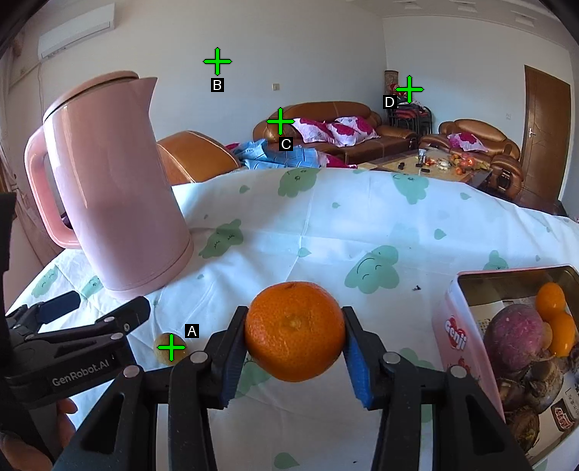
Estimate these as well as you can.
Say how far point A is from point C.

The distance is about 253.3 centimeters.

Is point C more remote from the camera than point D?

no

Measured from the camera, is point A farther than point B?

no

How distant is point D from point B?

I'd say 330.3 centimeters.

